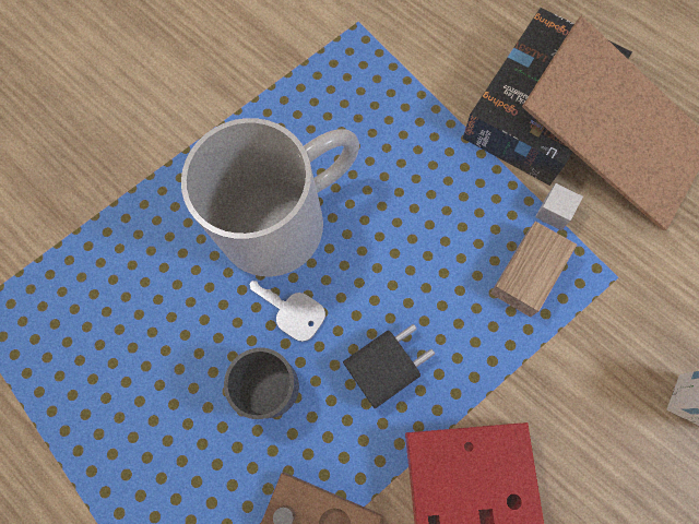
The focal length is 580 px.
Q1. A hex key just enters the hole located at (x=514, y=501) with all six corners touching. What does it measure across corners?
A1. 0.8 cm

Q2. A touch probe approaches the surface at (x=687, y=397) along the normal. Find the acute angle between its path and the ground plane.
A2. 0°

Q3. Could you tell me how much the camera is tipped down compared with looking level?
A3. 74°

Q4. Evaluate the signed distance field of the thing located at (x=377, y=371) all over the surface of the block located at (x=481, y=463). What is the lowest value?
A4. 2.2 cm

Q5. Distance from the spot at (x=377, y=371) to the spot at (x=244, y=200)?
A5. 15.0 cm

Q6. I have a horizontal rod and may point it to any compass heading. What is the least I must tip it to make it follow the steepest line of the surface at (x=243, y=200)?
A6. 0°

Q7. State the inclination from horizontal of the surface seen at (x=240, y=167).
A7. 90°

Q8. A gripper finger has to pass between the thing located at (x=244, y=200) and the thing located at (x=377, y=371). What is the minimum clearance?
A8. 7.0 cm

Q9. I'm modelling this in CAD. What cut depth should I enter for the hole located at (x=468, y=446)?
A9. 0.4 cm

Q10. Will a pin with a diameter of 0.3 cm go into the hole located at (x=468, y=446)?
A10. yes

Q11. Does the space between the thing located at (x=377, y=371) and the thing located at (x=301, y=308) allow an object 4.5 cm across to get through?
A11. no

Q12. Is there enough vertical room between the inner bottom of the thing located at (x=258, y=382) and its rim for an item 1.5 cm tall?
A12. yes

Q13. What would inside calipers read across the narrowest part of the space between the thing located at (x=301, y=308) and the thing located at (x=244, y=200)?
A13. 0.4 cm

